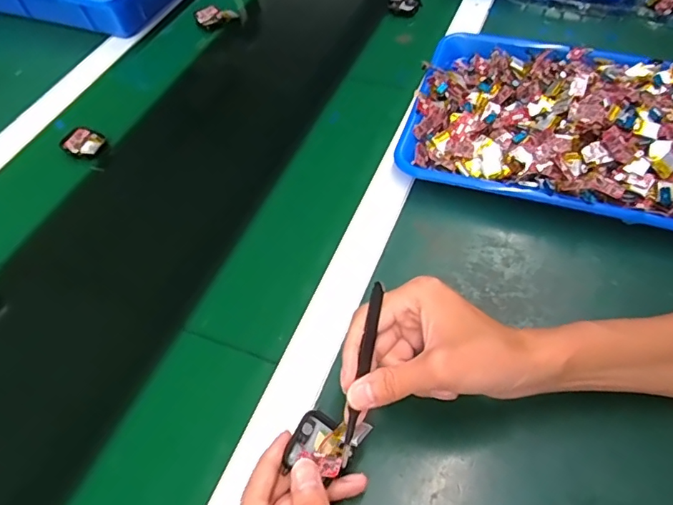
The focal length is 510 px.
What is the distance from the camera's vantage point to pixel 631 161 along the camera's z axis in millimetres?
441

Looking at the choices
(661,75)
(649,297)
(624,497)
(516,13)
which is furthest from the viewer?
(516,13)

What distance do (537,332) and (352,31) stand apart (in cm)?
189.7

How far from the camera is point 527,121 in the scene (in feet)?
1.68

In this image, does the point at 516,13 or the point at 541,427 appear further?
the point at 516,13

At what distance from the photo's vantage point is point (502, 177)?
1.576 feet

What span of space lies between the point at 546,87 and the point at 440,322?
0.37 metres

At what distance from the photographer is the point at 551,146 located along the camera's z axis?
0.46 meters

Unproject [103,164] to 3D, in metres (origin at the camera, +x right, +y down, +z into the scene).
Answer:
(-0.263, -0.099, 0.601)

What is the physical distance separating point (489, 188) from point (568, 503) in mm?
267

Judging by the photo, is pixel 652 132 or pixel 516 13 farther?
pixel 516 13

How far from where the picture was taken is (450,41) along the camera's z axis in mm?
610

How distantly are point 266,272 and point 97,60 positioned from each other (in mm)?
425

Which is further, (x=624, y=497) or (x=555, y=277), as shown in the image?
(x=555, y=277)

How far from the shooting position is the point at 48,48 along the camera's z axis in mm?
733

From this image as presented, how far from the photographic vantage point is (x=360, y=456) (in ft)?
1.25

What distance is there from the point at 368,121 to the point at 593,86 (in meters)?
0.23

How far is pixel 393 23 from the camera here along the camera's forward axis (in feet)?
2.29

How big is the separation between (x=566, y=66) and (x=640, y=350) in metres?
0.34

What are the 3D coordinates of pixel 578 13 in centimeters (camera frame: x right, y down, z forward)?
(32.6, -32.2, 67.1)

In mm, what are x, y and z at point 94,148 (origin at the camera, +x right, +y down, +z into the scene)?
(-264, -114, 583)

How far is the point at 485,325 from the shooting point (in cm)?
32.8

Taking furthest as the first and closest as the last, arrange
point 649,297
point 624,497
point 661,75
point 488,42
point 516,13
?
point 516,13 > point 488,42 > point 661,75 > point 649,297 > point 624,497
